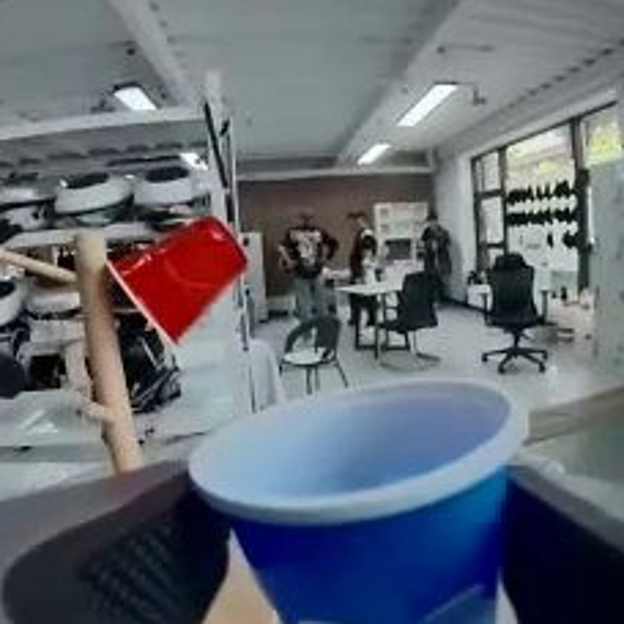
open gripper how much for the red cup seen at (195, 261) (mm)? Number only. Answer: 54
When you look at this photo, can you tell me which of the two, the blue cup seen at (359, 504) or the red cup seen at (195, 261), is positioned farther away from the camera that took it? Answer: red cup
